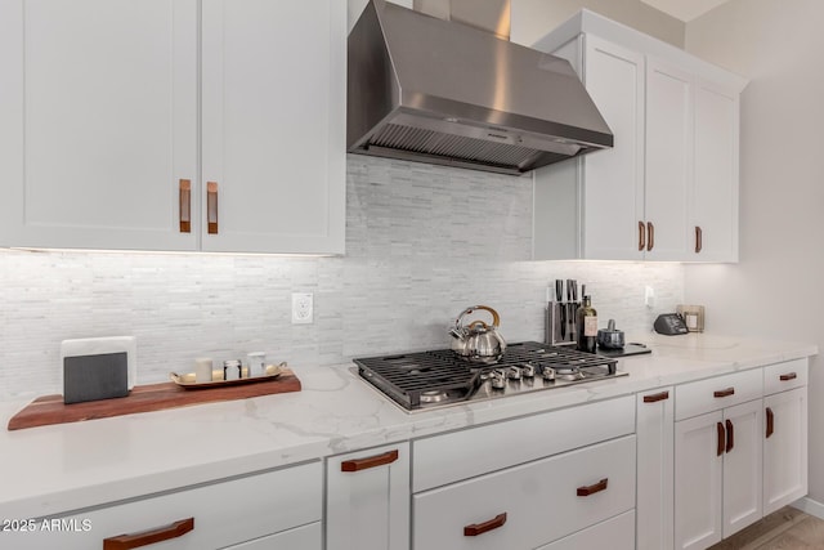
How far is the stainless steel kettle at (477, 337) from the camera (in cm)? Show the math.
Edges: (478, 305), (478, 362)
Actual size ≈ 22.4 cm
Size in the image = 362 - 305 = 57 px
Focal length ≈ 410 px
Depth = focal length · actual size / size in the image = 410 · 22.4 / 57 = 161.1 cm
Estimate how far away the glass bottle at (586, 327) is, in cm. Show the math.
Edges: (587, 295), (586, 352)
Actual size ≈ 28.0 cm
Size in the image = √((587 - 586)² + (352 - 295)²) = 57 px
Depth = focal length · actual size / size in the image = 410 · 28.0 / 57 = 201.4 cm
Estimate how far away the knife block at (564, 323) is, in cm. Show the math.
Edges: (562, 302), (562, 345)
Actual size ≈ 22.1 cm
Size in the image = 345 - 302 = 43 px
Depth = focal length · actual size / size in the image = 410 · 22.1 / 43 = 210.7 cm
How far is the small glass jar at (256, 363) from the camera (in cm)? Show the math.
Edges: (256, 351), (256, 377)
Actual size ≈ 8.6 cm
Size in the image = 377 - 351 = 26 px
Depth = focal length · actual size / size in the image = 410 · 8.6 / 26 = 135.6 cm
